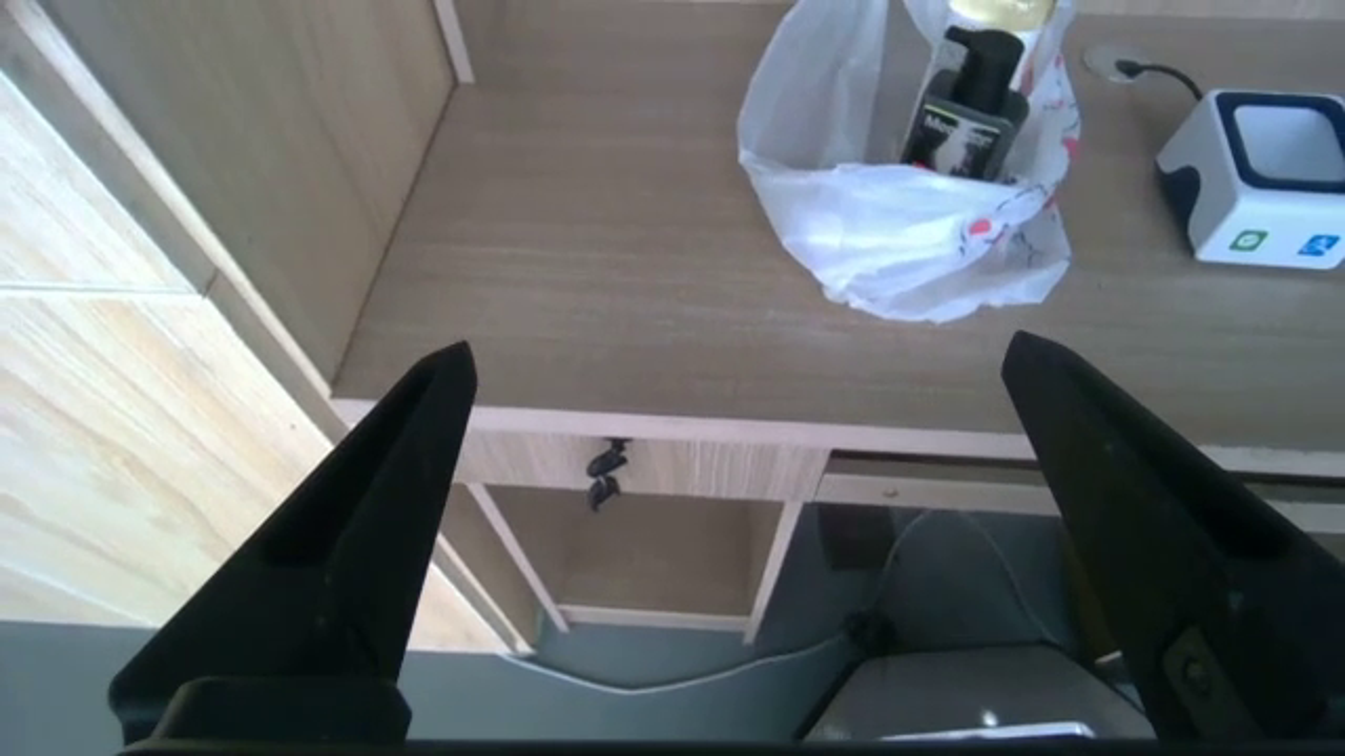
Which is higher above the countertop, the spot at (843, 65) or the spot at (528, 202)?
the spot at (843, 65)
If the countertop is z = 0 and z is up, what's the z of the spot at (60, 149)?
0.198 m
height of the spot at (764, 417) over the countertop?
0.000 m
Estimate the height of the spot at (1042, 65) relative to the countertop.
0.074 m
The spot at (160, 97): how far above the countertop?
0.191 m
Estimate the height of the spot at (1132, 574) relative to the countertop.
0.269 m
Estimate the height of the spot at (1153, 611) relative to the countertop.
0.271 m
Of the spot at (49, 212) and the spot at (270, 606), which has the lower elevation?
the spot at (49, 212)
